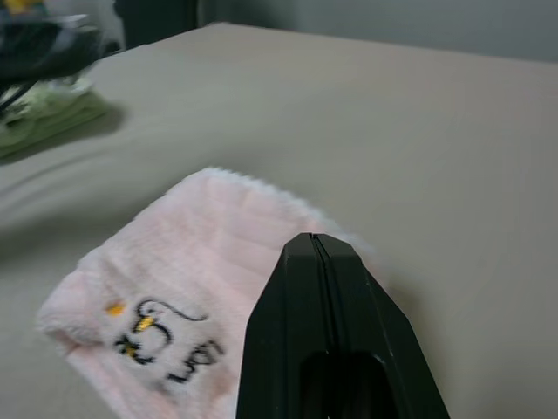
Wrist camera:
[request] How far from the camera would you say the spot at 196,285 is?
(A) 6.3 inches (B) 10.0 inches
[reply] A
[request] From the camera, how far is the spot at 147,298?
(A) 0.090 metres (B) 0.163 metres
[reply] B
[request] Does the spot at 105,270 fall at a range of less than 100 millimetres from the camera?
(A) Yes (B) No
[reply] B
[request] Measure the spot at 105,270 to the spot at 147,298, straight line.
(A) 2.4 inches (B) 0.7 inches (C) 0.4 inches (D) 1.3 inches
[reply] D
